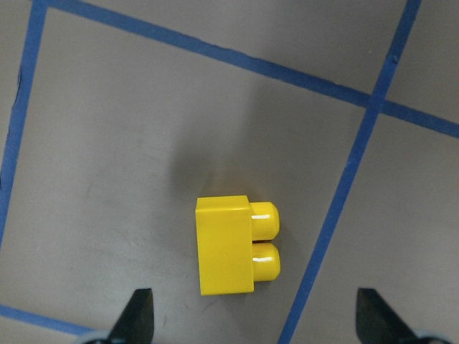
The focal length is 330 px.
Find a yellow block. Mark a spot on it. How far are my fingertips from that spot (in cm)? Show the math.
Where the fingertips would meet: pixel (257, 292), depth ≈ 16.0 cm
Yellow block: pixel (230, 222), depth ≈ 22.0 cm
Ahead = object depth − fingertip depth = 22.0 − 16.0 = 6.0 cm
Right of the fingertips ≈ -1.3 cm
Down from the fingertips ≈ -2.5 cm
Distance = √(ahead² + right² + down²) = √(6.0² + (-1.3)² + (-2.5)²) = 6.6 cm
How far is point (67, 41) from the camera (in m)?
0.222
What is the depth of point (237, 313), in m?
0.268
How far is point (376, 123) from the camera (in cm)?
24.0
